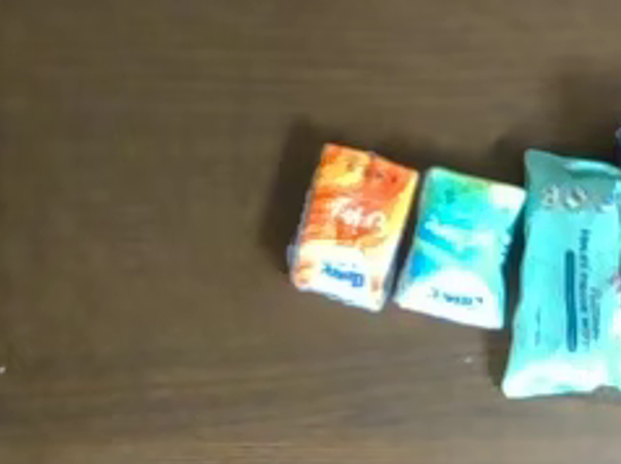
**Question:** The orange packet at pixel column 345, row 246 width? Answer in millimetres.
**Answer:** 50 millimetres

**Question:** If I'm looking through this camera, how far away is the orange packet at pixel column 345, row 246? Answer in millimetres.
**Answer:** 426 millimetres

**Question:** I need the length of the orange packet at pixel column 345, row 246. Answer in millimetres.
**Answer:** 76 millimetres

